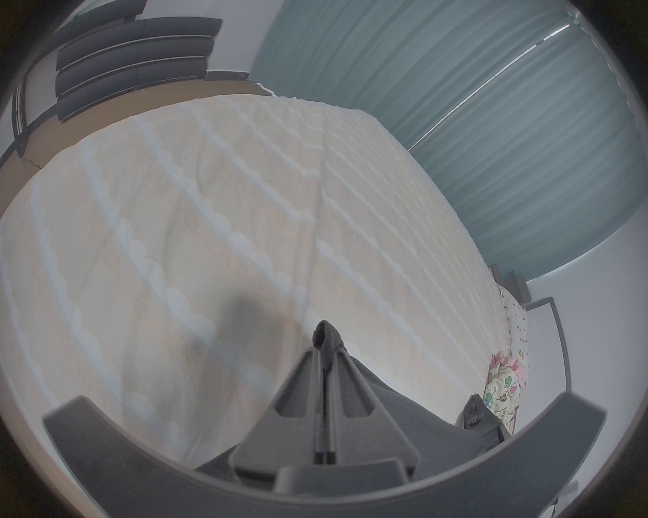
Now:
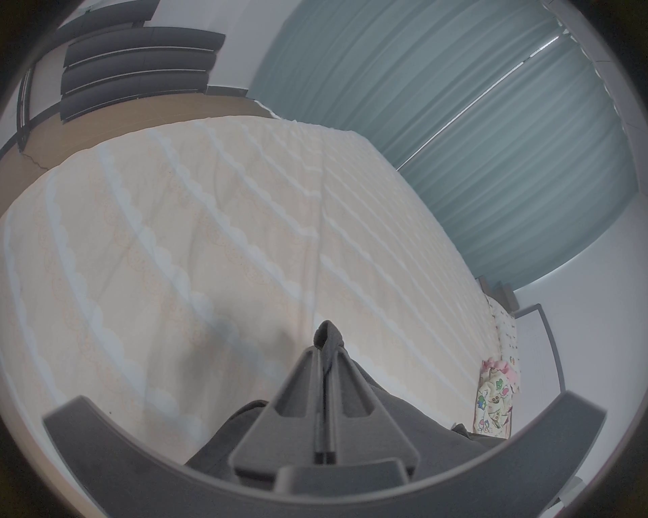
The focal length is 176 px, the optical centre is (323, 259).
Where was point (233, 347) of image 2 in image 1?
[211, 350]
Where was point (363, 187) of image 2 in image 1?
[370, 166]
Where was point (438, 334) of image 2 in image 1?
[449, 328]
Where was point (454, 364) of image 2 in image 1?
[463, 360]
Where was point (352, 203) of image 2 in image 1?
[357, 184]
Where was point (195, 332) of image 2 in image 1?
[170, 332]
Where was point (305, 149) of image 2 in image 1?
[305, 126]
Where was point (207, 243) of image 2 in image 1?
[185, 232]
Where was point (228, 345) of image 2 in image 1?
[205, 347]
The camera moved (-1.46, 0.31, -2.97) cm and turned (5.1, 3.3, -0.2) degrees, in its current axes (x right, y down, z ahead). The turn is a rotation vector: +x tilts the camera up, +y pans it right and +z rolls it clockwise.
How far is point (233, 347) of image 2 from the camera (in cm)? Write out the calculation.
Match in image 1: (211, 350)
Lens distortion: too large to triangulate
Depth: about 12.6 cm
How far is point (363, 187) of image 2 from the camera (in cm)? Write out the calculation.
Match in image 1: (370, 166)
Lens distortion: too large to triangulate
Depth: about 45.7 cm
